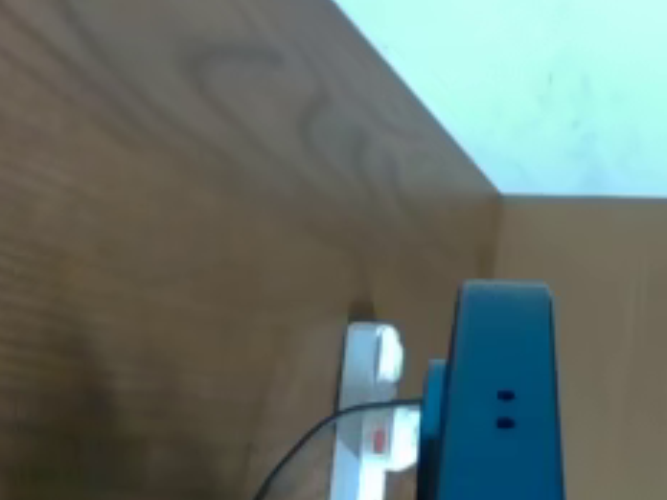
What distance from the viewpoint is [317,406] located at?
670 mm

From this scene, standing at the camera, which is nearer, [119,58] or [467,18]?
[119,58]

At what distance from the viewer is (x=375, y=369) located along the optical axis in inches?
27.53

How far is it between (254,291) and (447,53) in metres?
0.269

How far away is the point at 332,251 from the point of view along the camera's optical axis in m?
0.687

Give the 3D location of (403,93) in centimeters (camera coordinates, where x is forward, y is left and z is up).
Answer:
(80.6, -6.3, 13.2)

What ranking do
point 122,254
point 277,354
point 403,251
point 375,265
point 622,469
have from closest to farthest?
point 122,254 < point 277,354 < point 375,265 < point 403,251 < point 622,469

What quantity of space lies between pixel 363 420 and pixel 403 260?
0.187m

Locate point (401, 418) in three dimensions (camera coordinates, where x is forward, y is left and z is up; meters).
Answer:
(0.674, -0.050, -0.122)

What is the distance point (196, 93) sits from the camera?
0.515 m

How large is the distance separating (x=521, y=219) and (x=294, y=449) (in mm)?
567

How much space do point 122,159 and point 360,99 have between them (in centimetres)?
29.9

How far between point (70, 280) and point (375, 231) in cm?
37.0

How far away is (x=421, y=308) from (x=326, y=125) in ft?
0.872

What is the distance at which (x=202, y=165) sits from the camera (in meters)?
0.522

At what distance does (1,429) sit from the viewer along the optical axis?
1.280 feet

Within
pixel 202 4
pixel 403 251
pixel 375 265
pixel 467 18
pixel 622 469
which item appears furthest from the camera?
pixel 622 469

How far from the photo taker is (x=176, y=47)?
0.497m

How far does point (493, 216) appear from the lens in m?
1.101

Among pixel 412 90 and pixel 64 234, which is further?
pixel 412 90

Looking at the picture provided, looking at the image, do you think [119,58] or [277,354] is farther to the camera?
[277,354]

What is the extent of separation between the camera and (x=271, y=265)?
0.601 meters

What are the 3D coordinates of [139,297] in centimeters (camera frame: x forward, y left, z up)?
(47.3, 9.2, -2.4)
